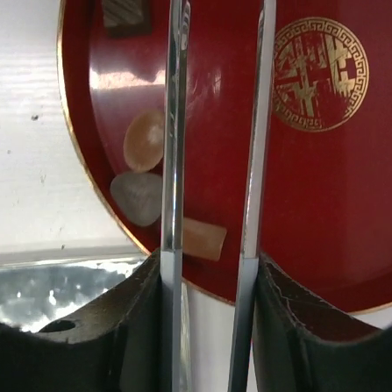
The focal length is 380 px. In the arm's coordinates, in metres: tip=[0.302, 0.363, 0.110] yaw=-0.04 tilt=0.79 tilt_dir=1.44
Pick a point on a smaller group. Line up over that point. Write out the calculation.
Smaller group: pixel (144, 170)
Going straight down, the gripper lands at: (197, 225)
Error right in the picture ≈ -0.030 m
Error up in the picture ≈ 0.033 m
Picture right, in the arm's axes = (cos(yaw), sin(yaw)) = (cos(-0.04), sin(-0.04)) = (0.999, -0.040)
Picture up, in the arm's axes = (-sin(yaw), cos(yaw)) = (0.040, 0.999)
Move = error right × picture right + error up × picture up = -0.030 × (0.999, -0.040) + 0.033 × (0.040, 0.999) = (-0.029, 0.034) m
Target = tip + move = (0.302, 0.363) + (-0.029, 0.034) = (0.273, 0.397) m
Distance to move = √((-0.029)² + 0.034²) = 0.045 m
Lined up before the move (within 0.02 m)? 0.045 ≥ 0.02, so no
